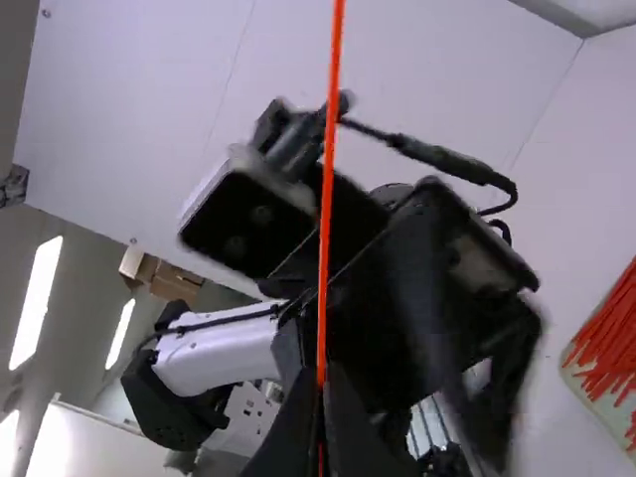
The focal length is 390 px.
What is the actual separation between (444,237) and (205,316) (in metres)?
0.29

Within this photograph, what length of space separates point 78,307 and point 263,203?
4071 mm

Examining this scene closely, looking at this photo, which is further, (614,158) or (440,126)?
(440,126)

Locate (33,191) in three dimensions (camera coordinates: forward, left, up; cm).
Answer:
(84.4, 62.6, 11.3)

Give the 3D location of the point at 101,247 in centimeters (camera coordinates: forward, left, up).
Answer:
(344.4, 193.3, -4.3)

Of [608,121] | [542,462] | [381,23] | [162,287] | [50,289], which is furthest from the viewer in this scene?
[50,289]

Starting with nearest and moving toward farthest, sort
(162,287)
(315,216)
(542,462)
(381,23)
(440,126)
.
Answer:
(315,216) → (542,462) → (381,23) → (440,126) → (162,287)

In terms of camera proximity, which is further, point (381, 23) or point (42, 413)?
point (42, 413)

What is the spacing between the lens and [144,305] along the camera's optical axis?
4.12 metres

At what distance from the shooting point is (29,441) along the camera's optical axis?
12.157ft

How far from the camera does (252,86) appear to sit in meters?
0.77

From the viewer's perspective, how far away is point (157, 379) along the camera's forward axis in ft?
1.12

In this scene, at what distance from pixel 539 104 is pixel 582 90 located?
94 mm

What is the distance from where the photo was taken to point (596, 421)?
42.0cm

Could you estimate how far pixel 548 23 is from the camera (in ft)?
2.39

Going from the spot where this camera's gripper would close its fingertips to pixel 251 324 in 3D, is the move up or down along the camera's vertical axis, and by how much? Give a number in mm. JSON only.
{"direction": "down", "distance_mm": 33}

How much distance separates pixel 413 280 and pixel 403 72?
728 mm

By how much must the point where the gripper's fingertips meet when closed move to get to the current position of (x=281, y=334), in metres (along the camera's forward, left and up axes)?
(0.075, 0.017, -0.005)

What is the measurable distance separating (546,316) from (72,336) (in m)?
4.09

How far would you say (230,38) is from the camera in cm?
74.2

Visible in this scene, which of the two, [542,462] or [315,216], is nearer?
[315,216]

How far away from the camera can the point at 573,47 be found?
0.74 metres

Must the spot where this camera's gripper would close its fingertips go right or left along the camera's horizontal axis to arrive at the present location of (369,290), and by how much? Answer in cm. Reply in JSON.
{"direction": "right", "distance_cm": 1.9}

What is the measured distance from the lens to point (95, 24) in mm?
738

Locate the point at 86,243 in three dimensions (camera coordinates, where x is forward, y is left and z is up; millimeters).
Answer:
(3399, 2041, -8)

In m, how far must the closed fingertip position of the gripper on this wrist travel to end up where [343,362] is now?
0.07

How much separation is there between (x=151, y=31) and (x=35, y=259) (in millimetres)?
3078
